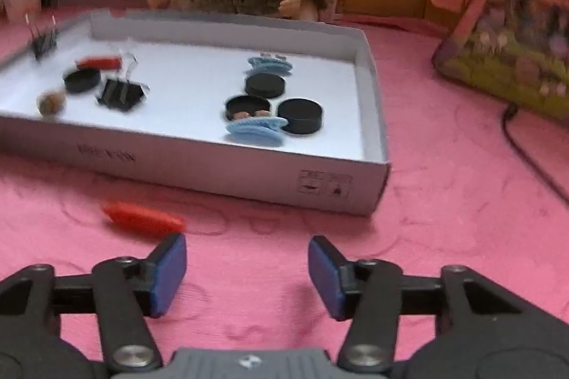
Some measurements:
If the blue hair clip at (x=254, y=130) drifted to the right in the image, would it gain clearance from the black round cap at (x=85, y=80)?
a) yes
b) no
a
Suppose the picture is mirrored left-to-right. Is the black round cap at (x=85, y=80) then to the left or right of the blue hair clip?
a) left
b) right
b
